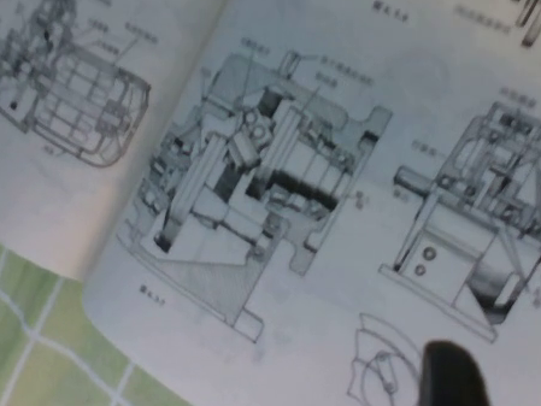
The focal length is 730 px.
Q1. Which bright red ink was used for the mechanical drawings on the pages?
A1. The drawings aren't in red ink; they are in black and grey.

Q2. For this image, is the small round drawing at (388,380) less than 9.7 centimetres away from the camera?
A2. no

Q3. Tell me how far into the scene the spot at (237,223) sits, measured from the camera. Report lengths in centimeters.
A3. approximately 23 centimetres

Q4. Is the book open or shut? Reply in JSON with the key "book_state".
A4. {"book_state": "open"}

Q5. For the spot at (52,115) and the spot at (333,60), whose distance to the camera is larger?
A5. the spot at (52,115)

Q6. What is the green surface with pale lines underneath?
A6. The book

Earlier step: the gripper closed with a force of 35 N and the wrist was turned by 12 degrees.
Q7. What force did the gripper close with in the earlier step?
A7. 35 N

